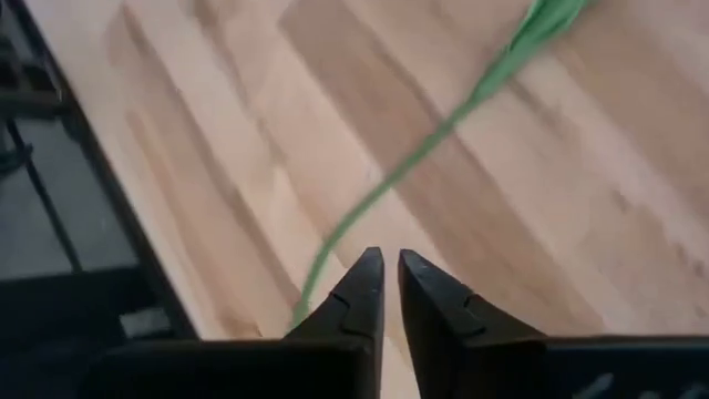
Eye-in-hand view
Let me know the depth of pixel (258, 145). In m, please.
0.231 m
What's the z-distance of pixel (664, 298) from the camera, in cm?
15.1 cm
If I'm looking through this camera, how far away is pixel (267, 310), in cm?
23.4 cm
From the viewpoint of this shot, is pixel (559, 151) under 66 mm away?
no
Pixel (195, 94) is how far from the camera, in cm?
25.2 cm
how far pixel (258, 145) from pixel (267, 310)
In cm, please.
10.8 cm
